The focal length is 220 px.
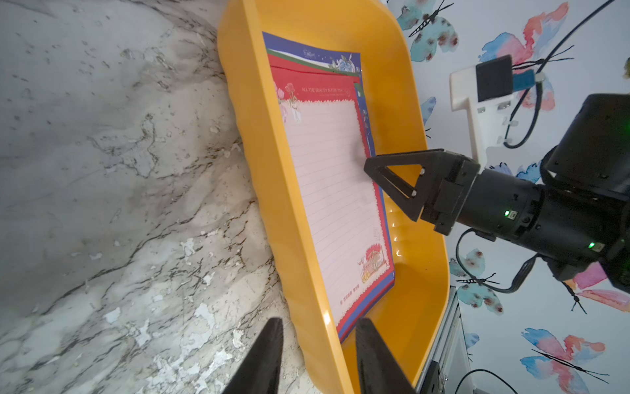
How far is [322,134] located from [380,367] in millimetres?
200

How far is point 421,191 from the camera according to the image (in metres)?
0.204

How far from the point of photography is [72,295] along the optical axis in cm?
11.0

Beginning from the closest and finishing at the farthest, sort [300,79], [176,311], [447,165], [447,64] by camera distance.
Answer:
[176,311] → [447,165] → [300,79] → [447,64]

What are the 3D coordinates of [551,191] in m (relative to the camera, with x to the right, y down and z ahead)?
(0.186, -0.004, 0.172)

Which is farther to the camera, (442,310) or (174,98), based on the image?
(442,310)

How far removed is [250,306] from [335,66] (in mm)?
243

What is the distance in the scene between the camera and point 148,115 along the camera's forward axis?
0.140m

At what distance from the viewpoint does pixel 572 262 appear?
16.5cm

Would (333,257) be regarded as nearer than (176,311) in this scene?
No

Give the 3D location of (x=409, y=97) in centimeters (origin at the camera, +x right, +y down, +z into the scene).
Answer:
(12.2, -12.0, 28.6)

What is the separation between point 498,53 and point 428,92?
125mm

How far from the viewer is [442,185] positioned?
0.606 feet

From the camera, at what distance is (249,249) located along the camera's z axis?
180 mm

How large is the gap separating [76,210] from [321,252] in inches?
6.86

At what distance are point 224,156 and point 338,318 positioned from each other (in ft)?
0.615

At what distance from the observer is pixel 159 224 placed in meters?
0.139

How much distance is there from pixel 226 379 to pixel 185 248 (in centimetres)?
9.4

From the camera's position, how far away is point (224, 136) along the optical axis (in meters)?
0.175

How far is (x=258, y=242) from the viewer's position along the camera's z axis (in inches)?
7.34

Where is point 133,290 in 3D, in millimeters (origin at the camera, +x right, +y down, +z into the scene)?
(-104, 50, 126)

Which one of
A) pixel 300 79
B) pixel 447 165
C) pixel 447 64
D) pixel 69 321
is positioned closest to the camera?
pixel 69 321

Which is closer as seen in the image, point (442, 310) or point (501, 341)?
point (442, 310)
